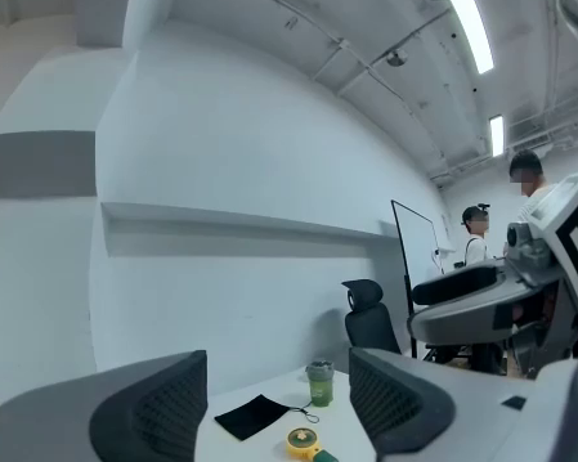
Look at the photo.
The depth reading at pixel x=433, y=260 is 66.5 inches.
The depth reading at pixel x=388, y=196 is 70.1 inches.
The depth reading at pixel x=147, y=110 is 26.7 inches.
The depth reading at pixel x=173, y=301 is 26.0 inches.
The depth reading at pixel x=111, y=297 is 20.8 inches.
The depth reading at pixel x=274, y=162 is 39.5 inches.
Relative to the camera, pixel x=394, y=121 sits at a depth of 92.8 inches.
